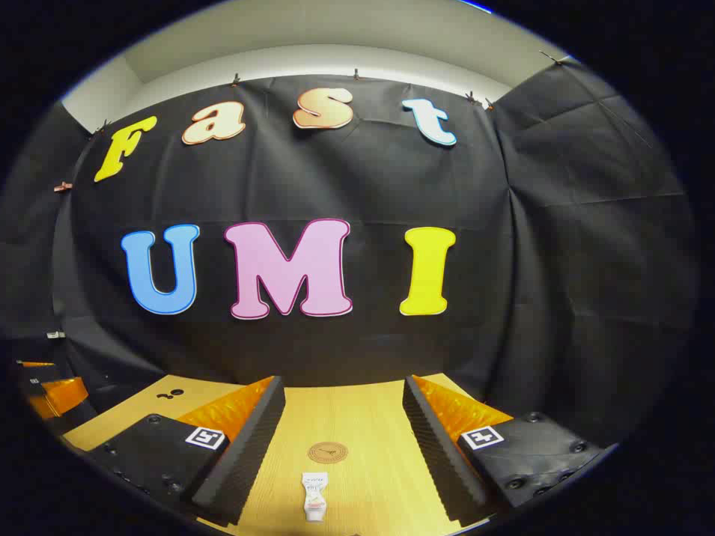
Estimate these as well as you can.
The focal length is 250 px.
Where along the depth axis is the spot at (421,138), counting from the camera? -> 728 millimetres.
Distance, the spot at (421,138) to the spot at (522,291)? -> 719 millimetres.
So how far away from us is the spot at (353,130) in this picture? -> 672 millimetres.
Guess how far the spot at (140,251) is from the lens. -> 519 millimetres.
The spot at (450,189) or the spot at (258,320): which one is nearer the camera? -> The spot at (258,320).
